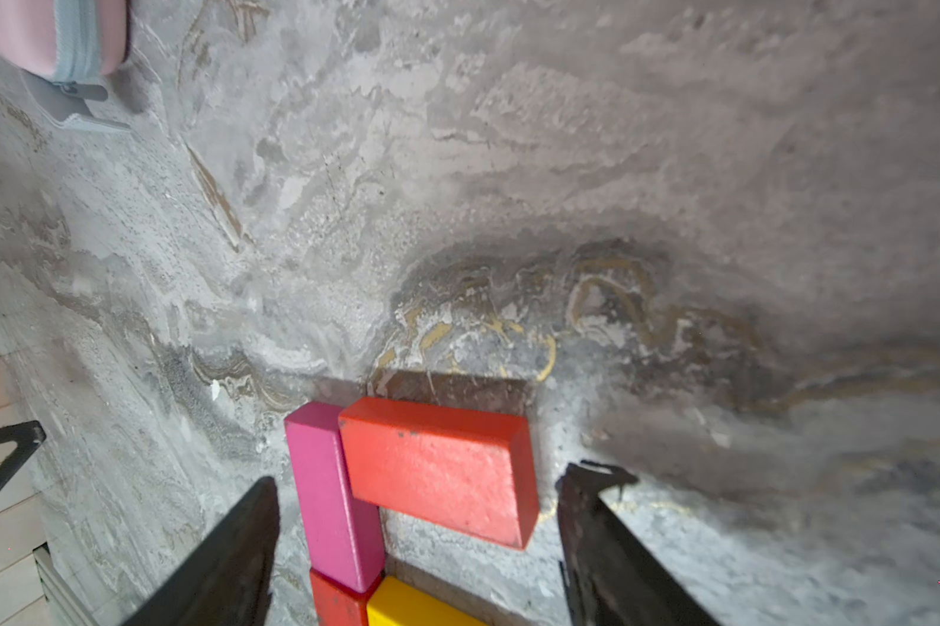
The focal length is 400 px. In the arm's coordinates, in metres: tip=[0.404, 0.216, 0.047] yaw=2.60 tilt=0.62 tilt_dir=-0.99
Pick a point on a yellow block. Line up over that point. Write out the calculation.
Yellow block: pixel (403, 610)
Going straight down, the gripper lands at: (462, 455)
Error right in the image ≈ -0.027 m
Error up in the image ≈ -0.076 m
Image right, in the arm's axes = (cos(yaw), sin(yaw)) = (cos(2.60), sin(2.60)) = (-0.857, 0.516)
Image up, in the arm's axes = (-sin(yaw), cos(yaw)) = (-0.516, -0.857)
Move = error right × image right + error up × image up = -0.027 × (-0.857, 0.516) + (-0.076) × (-0.516, -0.857) = (0.062, 0.051) m
Goal = tip + move = (0.404, 0.216) + (0.062, 0.051) = (0.466, 0.267) m
Distance to move = √(0.062² + 0.051²) = 0.080 m
Lined up to begin with (within 0.02 m)? 0.080 ≥ 0.02, so no
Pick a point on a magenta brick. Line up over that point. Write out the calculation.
Magenta brick: pixel (339, 519)
Going straight down, the gripper lands at: (462, 455)
Error right in the image ≈ -0.052 m
Error up in the image ≈ -0.045 m
Image right, in the arm's axes = (cos(yaw), sin(yaw)) = (cos(2.60), sin(2.60)) = (-0.857, 0.516)
Image up, in the arm's axes = (-sin(yaw), cos(yaw)) = (-0.516, -0.857)
Move = error right × image right + error up × image up = -0.052 × (-0.857, 0.516) + (-0.045) × (-0.516, -0.857) = (0.068, 0.012) m
Goal = tip + move = (0.404, 0.216) + (0.068, 0.012) = (0.472, 0.228) m
Distance to move = √(0.068² + 0.012²) = 0.069 m
Lined up to begin with (within 0.02 m)? 0.069 ≥ 0.02, so no
